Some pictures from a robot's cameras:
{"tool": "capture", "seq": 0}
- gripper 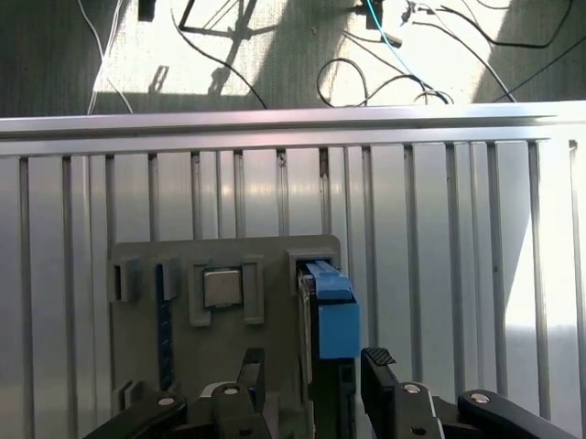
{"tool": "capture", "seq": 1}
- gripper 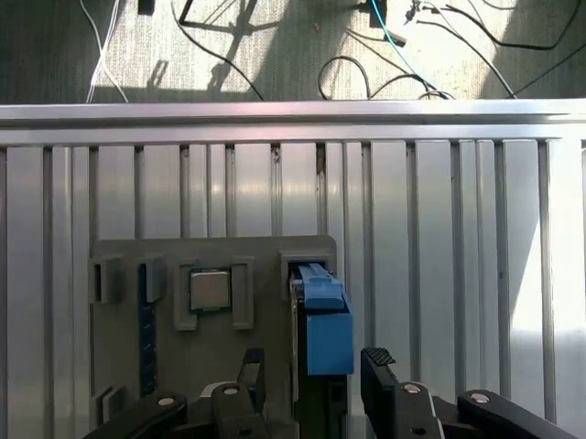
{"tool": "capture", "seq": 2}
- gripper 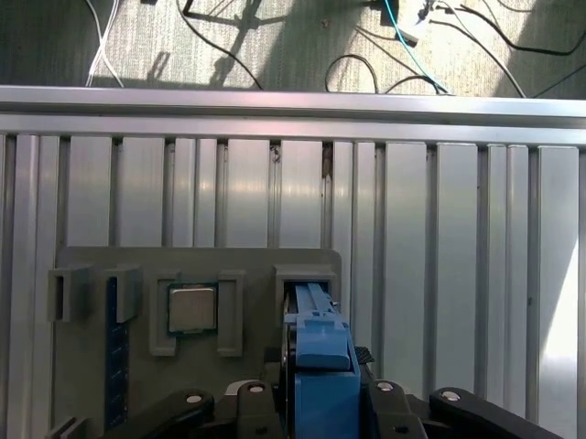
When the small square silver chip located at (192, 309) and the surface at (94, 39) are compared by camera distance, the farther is the surface at (94, 39).
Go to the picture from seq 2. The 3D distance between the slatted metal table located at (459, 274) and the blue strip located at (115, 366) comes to 258 mm.
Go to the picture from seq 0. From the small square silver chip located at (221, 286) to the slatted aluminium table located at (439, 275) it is 203 mm.
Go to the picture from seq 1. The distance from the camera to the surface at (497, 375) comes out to 320 mm.
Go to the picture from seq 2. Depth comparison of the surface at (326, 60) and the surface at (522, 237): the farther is the surface at (326, 60).
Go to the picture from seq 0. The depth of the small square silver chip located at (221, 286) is 318 mm.
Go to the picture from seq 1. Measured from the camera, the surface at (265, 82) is 1169 mm away.
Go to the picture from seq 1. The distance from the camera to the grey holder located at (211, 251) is 308 mm.
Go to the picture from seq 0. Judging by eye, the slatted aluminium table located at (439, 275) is 341 mm from the camera.
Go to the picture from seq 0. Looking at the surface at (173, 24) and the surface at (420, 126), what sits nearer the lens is the surface at (420, 126).
